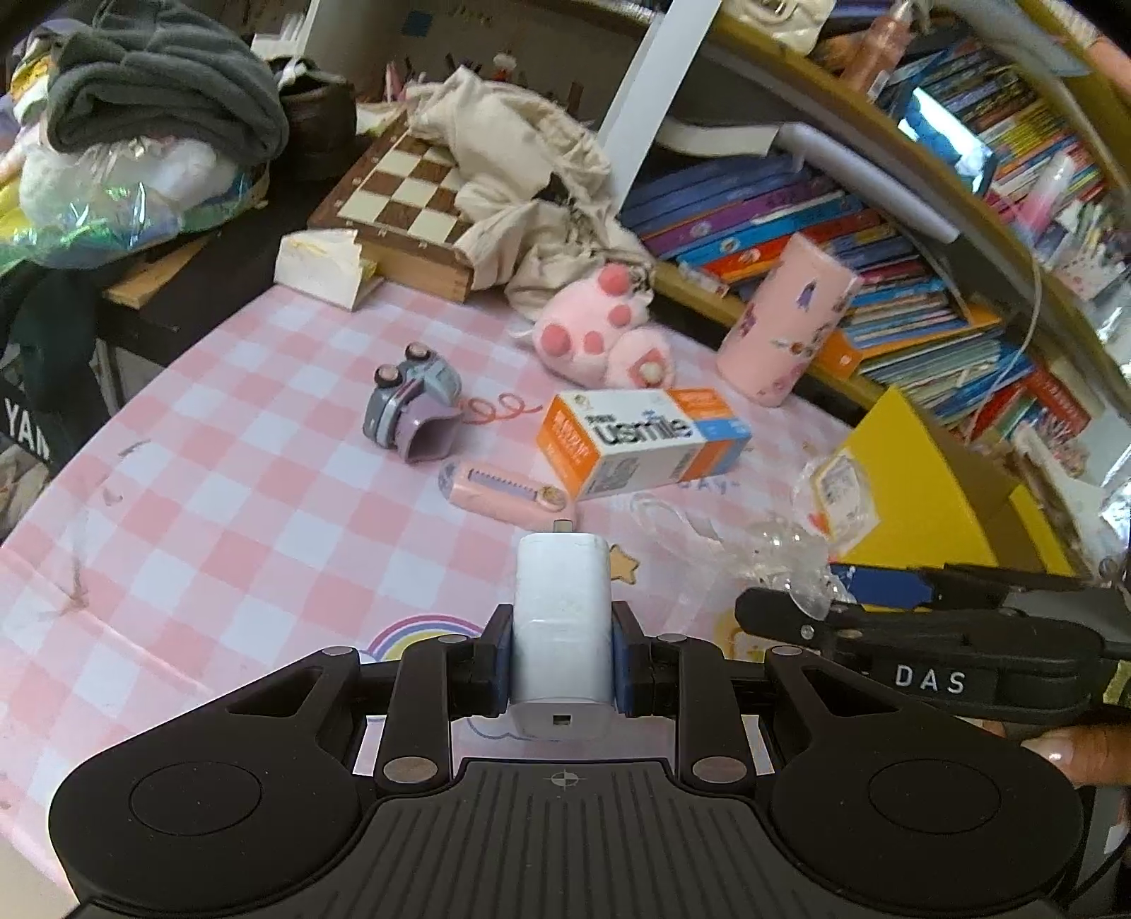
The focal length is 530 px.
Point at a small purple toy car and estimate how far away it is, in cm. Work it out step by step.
Position in the image: (414, 404)
Edges: (373, 393), (461, 413)
Apparent size = √((461 − 373)² + (413 − 393)²) = 90 px
True size ≈ 4.7 cm
Distance = focal length × true size / apparent size = 530 × 4.7 / 90 = 27.7 cm
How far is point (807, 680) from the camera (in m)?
0.085
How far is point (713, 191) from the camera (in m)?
0.512
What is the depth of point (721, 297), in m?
0.558
